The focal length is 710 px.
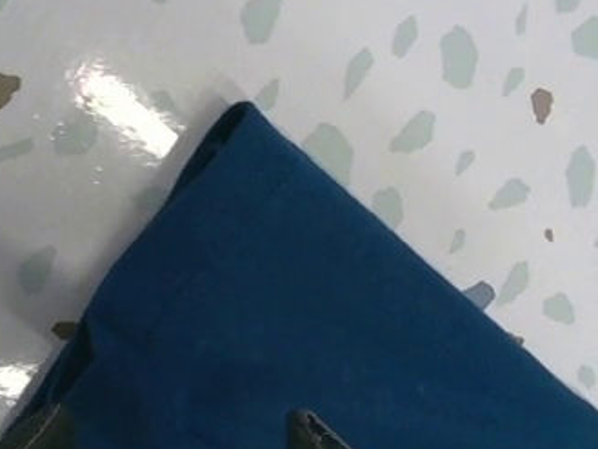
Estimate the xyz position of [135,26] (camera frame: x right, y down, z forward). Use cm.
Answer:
(-4.1, -4.9, 17.8)

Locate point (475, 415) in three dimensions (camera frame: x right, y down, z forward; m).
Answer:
(0.060, 0.065, 0.244)

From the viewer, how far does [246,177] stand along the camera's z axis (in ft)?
0.630

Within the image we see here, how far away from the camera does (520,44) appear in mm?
232

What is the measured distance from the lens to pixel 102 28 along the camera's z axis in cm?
17.5

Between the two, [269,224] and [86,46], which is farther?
[269,224]

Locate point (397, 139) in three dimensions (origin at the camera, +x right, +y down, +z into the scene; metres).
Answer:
(0.028, -0.025, 0.219)

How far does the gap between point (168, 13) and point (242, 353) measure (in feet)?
0.306

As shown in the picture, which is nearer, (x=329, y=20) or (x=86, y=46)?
(x=86, y=46)

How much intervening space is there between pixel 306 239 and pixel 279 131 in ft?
0.101

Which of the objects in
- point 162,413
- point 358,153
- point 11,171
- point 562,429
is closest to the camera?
point 11,171

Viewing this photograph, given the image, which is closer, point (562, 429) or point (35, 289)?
point (35, 289)

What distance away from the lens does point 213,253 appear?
0.192m

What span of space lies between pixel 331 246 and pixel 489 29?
3.21 inches

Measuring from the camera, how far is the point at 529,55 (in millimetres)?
235

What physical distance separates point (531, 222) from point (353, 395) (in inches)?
3.34

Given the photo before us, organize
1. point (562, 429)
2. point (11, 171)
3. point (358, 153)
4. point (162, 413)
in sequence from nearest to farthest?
point (11, 171) < point (162, 413) < point (358, 153) < point (562, 429)

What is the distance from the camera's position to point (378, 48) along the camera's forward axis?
8.28 inches

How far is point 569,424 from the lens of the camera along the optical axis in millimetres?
267

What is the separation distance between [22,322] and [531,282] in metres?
0.170

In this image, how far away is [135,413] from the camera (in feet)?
0.619

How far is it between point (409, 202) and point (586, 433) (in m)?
0.122

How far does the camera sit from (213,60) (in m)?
0.189
